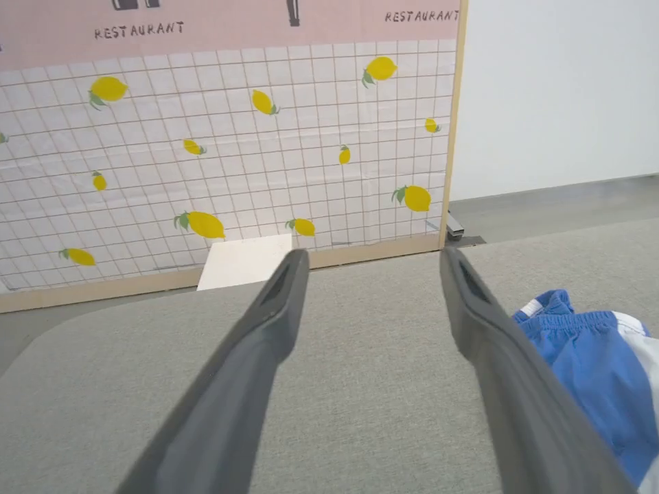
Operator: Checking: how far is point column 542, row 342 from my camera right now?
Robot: Around 10.5 inches.
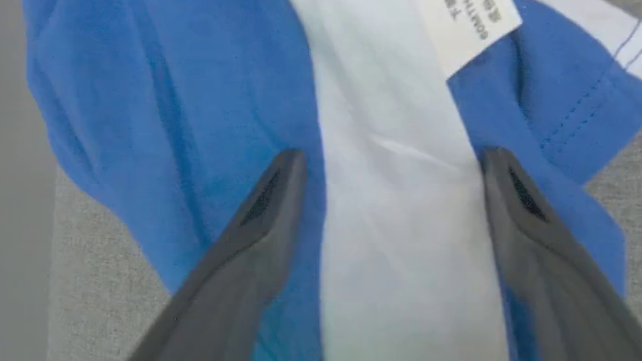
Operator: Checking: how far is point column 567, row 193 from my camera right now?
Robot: Around 4.2 inches.
